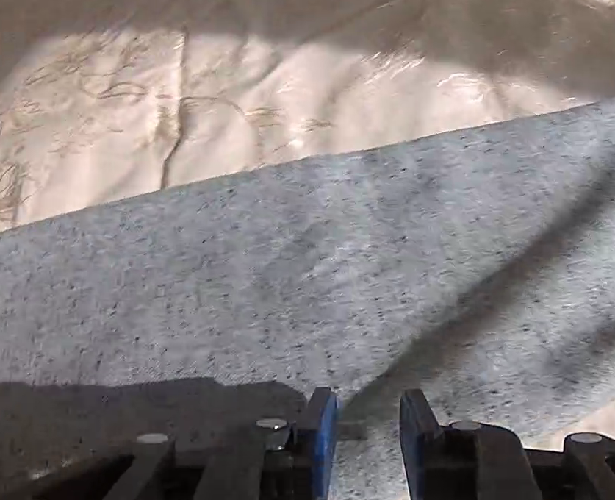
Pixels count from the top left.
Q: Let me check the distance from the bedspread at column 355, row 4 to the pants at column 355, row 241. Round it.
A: 22 centimeters
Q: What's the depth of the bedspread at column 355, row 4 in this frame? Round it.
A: 38 centimeters
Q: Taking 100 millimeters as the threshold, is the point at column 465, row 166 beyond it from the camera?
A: yes
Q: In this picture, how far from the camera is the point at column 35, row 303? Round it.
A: 26 centimeters
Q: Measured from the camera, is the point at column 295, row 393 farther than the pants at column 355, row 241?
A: no
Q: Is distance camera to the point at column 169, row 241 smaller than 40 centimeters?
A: yes
